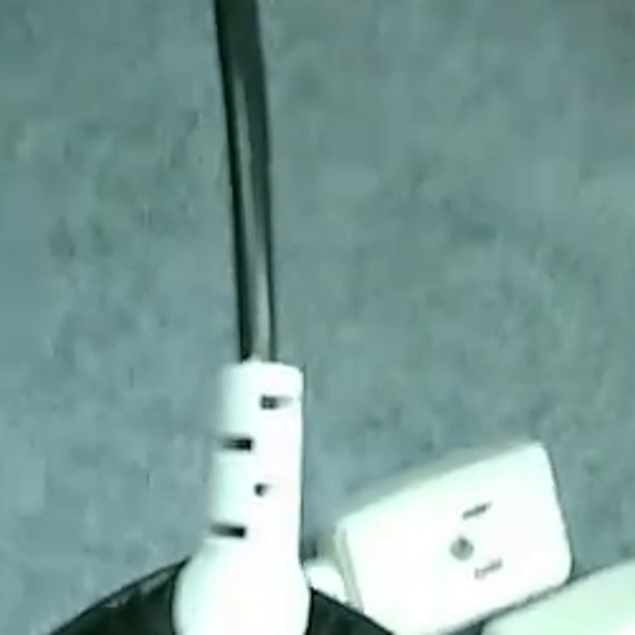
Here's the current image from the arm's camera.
In this wrist photo, which way must the white rectangular plastic outlet socket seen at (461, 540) be shifted sideways to sit at the horizontal centre?
Left.
Do you think the white rectangular plastic outlet socket is narrow enough for the gripper fingers if they open to 78 mm?
Yep.
